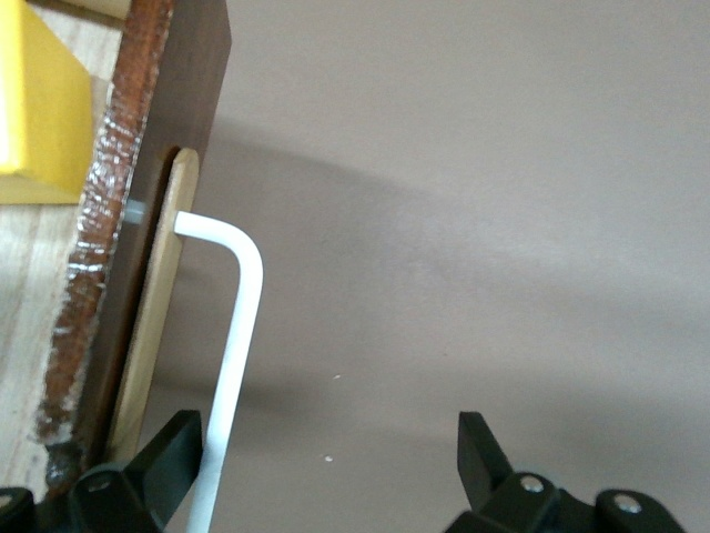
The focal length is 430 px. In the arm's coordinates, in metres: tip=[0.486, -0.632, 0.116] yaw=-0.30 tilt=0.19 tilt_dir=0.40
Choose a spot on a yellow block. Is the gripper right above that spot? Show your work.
Yellow block: at (46, 83)
Where the gripper would land: (316, 372)
Gap right in the picture ≈ -0.097 m
Gap up in the picture ≈ 0.128 m
Picture right, in the arm's axes = (cos(yaw), sin(yaw)) = (cos(-0.30), sin(-0.30)) = (0.955, -0.296)
Picture up, in the arm's axes = (-sin(yaw), cos(yaw)) = (0.296, 0.955)
Move = gap right × picture right + gap up × picture up = -0.097 × (0.955, -0.296) + 0.128 × (0.296, 0.955) = (-0.055, 0.151) m
New position = tip + move = (0.486, -0.632) + (-0.055, 0.151) = (0.431, -0.481) m
Length of the move = √((-0.055)² + 0.151²) = 0.161 m
Lined up (within 0.02 m)? 0.161 ≥ 0.02, so no
